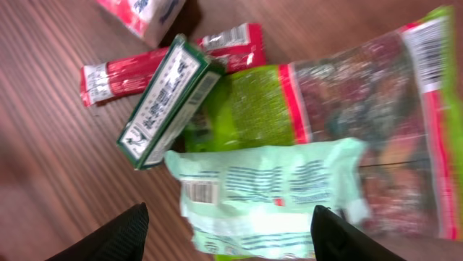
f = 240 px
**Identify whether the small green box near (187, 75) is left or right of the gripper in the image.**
left

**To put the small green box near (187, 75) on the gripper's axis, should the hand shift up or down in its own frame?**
up

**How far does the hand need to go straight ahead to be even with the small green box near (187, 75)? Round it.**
8 centimetres

